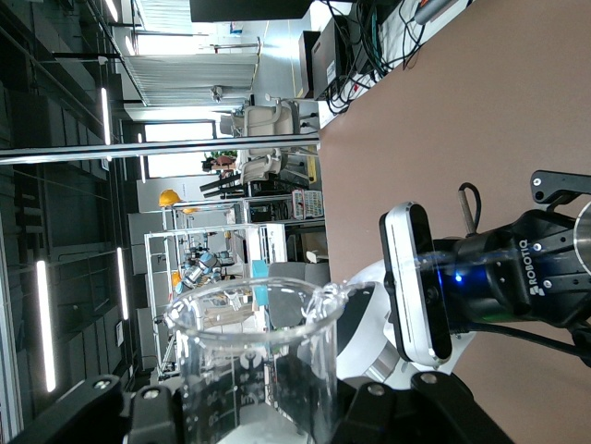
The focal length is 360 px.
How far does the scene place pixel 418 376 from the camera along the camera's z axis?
0.105m

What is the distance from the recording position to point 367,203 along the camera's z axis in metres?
1.038

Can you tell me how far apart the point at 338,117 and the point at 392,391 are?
3.794ft

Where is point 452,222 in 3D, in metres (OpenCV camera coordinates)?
(0.296, -0.002, 0.679)

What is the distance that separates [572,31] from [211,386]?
1.842 feet

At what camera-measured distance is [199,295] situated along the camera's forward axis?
0.131 m

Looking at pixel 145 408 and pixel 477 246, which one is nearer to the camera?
pixel 145 408

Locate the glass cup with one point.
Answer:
(254,356)

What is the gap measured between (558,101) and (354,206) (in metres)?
0.710

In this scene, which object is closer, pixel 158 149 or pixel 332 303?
pixel 332 303

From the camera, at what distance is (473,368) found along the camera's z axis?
66.0 cm

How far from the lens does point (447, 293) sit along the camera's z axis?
249 millimetres

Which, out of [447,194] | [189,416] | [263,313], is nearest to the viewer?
[189,416]

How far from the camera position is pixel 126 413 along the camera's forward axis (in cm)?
10.1

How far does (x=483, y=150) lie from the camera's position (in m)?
0.587

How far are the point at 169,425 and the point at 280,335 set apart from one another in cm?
3.7

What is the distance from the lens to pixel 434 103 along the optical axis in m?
0.698

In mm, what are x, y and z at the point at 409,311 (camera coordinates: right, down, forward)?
(77, 60, 244)
